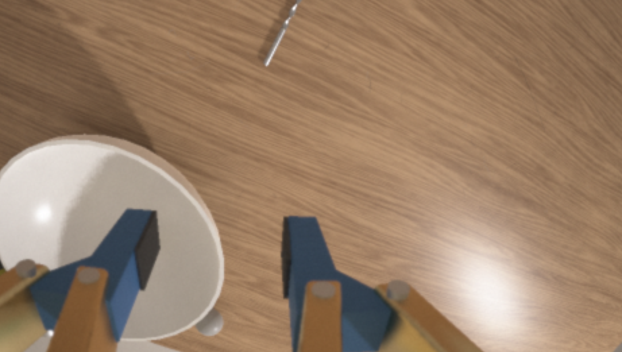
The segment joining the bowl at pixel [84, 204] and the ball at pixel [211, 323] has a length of 150 mm.
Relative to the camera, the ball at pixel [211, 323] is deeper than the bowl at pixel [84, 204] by 49 mm.
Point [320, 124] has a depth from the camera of 291 mm.
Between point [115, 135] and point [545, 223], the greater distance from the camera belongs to point [545, 223].
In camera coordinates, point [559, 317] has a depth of 453 mm.
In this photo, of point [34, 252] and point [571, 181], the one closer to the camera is point [34, 252].
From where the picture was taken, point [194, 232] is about 299 mm away.
